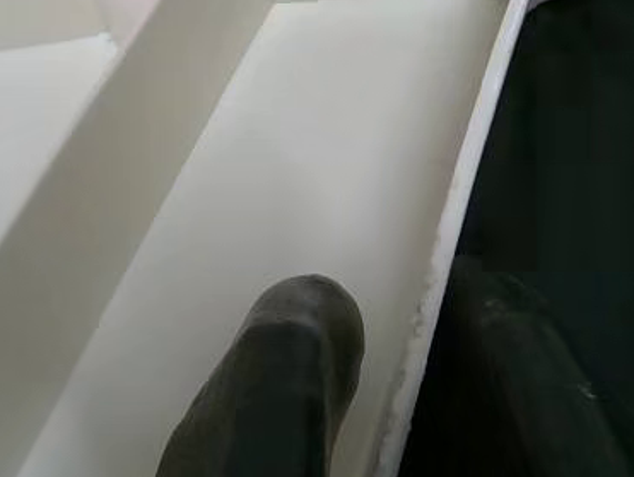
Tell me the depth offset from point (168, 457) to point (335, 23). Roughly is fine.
0.10 m
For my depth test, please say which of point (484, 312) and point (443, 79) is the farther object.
point (443, 79)
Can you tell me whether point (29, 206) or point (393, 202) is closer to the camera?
point (29, 206)
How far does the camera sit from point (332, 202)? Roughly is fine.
0.14 m
